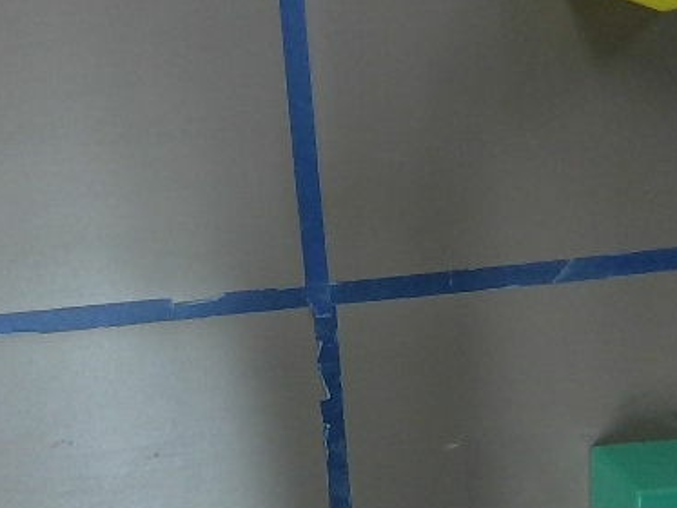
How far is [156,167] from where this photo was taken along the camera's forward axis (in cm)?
34.1

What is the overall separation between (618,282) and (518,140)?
7.5 cm

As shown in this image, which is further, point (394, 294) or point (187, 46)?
point (394, 294)

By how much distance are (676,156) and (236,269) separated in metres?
0.187

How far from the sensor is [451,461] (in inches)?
14.63

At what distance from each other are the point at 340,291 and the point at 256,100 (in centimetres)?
8.5

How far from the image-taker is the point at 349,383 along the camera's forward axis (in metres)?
0.362

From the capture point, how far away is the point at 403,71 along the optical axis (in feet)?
1.128

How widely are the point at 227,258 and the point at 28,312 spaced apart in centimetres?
8.7

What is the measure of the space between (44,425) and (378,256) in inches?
6.32

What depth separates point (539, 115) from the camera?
351mm

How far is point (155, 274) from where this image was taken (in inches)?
13.66

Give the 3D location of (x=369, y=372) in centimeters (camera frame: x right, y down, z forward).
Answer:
(1.3, 5.1, 36.2)

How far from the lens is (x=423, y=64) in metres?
0.344

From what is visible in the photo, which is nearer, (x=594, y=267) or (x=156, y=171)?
(x=156, y=171)

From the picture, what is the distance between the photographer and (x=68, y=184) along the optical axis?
0.338 metres

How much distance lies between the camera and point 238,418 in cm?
36.0

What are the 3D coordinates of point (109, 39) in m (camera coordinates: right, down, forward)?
(-0.090, -0.084, 0.332)

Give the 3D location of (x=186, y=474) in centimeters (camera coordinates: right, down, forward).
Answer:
(-6.7, 9.7, 36.2)

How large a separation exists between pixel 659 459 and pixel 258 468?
0.555ft

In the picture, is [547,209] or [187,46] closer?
[187,46]
